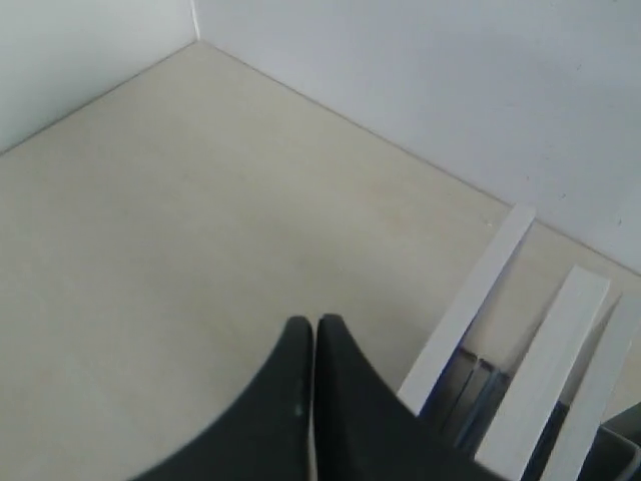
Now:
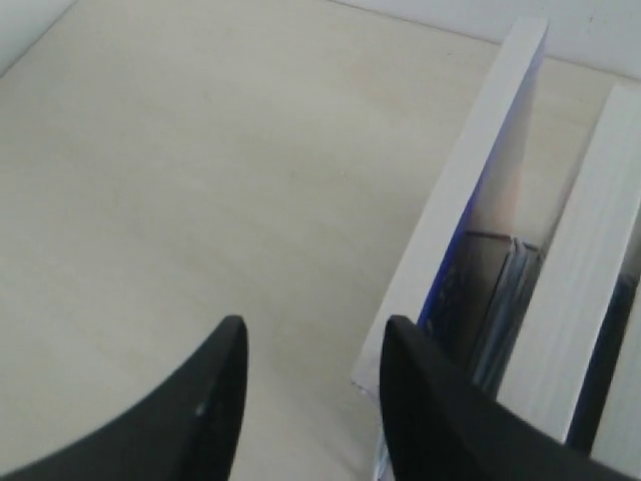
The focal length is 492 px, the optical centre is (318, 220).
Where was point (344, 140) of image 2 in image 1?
[353, 244]
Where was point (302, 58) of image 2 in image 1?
[331, 167]
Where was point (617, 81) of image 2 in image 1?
[581, 250]
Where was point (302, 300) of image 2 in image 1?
hidden
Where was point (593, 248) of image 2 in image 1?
[544, 378]
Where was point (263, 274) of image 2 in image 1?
[263, 343]
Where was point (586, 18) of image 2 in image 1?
[564, 197]
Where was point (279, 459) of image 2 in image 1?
out of view
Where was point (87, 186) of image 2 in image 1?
[123, 230]
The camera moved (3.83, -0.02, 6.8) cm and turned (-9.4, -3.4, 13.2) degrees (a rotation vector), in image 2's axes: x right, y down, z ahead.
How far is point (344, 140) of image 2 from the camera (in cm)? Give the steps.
Match in image 1: (353, 244)
Lens distortion: small
Corrected for the turn = (353, 244) rotated by (9.4, 3.4, -13.2) degrees = (378, 151)
Disparity in x = 378 - 344 = 34 px
Pixels from centre = 378 - 318 = 60 px
Depth = (focal length · move right - pixels from centre · move ahead) / disparity = (492 · 3.83 - 60 · 6.8) / 34 = (1884.36 - 408) / 34 = 1476.36 / 34 = 43.4 cm
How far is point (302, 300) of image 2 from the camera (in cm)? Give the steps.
Match in image 1: hidden, so can't triangulate
Depth by eye ≈ 36.7 cm
